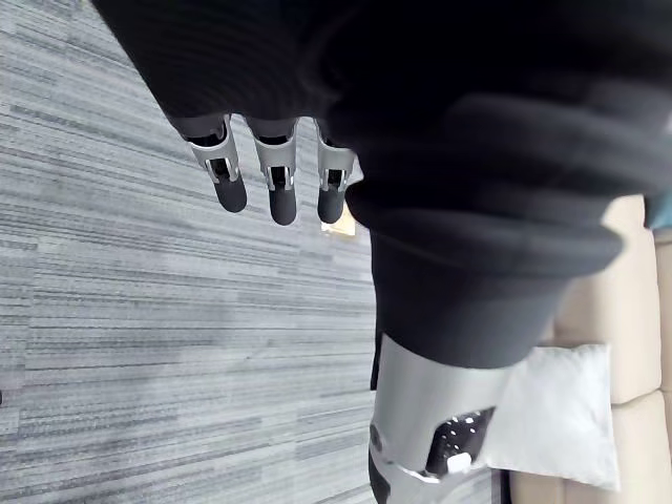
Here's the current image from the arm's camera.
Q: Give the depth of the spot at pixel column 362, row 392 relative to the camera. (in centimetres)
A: 77.1 cm.
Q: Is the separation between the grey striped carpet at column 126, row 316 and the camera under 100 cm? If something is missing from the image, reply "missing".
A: Yes.
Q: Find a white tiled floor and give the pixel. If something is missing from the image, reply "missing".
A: missing
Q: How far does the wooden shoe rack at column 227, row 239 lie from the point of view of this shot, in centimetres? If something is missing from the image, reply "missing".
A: missing
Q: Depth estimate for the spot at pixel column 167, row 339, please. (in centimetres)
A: 53.7 cm.
